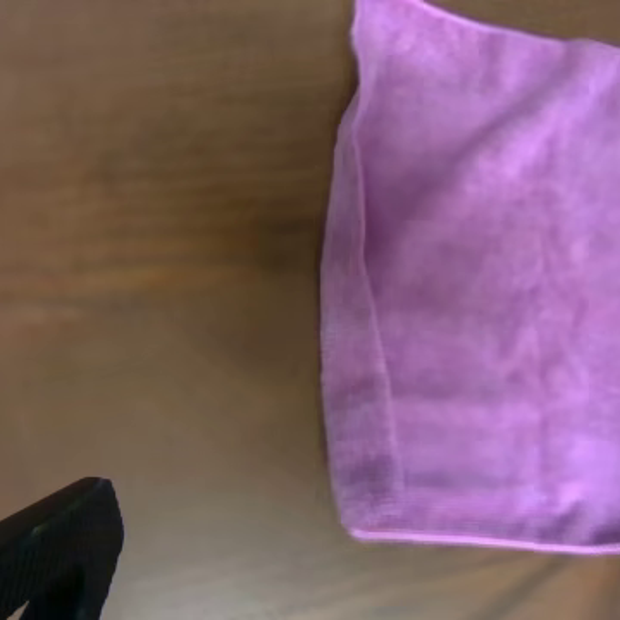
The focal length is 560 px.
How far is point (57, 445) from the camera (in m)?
0.261
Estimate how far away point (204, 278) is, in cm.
28.9
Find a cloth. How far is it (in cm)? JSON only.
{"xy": [553, 364], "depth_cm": 30.5}
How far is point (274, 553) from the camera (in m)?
0.264
